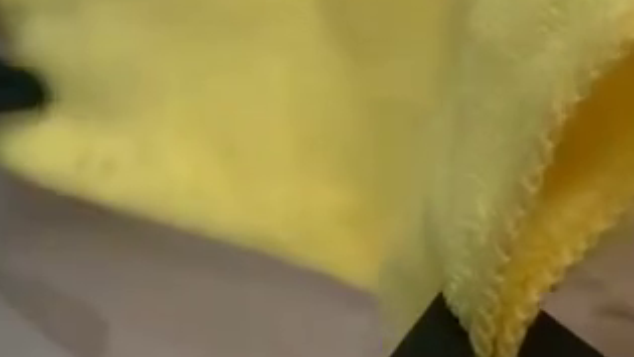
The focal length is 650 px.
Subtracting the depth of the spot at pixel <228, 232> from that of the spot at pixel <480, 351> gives -143 millimetres.
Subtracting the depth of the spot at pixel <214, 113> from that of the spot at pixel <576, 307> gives -46 millimetres.
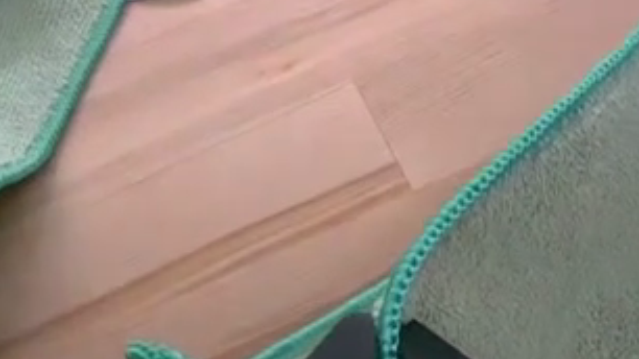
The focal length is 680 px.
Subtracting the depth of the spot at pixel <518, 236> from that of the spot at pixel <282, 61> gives 32 millimetres.
